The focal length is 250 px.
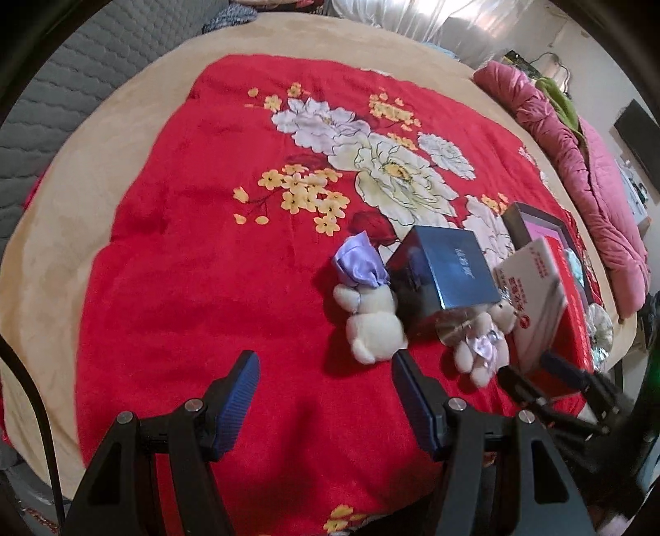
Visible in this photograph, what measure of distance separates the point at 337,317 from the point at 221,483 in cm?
16.5

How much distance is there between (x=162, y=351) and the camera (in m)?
0.160

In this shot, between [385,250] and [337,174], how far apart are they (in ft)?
0.341

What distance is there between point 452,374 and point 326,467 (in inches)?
5.63

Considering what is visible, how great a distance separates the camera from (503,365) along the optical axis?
203 mm

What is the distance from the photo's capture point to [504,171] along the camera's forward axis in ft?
1.284

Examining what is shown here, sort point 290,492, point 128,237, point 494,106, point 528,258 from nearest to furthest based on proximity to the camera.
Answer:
point 290,492
point 128,237
point 528,258
point 494,106

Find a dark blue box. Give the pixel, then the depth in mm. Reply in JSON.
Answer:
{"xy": [448, 268], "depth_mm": 181}

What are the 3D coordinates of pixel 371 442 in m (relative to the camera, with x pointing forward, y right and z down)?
(0.172, 0.034, 0.122)

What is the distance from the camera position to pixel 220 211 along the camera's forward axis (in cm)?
21.5

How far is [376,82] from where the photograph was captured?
38.8 cm

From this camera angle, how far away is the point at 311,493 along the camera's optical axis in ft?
0.476

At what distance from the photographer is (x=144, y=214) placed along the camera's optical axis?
0.196 m

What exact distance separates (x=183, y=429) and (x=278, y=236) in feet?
0.603

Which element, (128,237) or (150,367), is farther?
(128,237)

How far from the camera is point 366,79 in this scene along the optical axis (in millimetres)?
384

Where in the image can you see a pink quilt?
(586, 173)

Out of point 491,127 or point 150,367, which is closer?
point 150,367

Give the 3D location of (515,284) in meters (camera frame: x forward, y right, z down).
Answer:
(0.238, 0.220, -0.004)

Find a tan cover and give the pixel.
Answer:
[103, 136]
